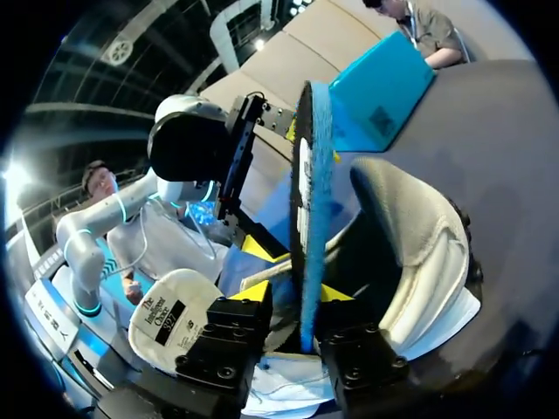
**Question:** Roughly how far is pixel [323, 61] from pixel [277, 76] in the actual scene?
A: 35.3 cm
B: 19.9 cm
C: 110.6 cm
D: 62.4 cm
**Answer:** D

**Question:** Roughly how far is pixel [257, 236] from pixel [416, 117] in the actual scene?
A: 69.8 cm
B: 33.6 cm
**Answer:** B

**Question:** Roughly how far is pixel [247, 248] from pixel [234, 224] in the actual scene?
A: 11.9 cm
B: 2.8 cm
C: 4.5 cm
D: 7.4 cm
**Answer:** B

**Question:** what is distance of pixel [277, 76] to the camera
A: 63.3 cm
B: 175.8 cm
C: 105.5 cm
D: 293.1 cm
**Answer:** B

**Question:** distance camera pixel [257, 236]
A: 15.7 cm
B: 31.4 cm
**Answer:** A

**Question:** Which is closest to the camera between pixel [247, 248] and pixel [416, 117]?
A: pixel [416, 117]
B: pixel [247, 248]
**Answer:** B

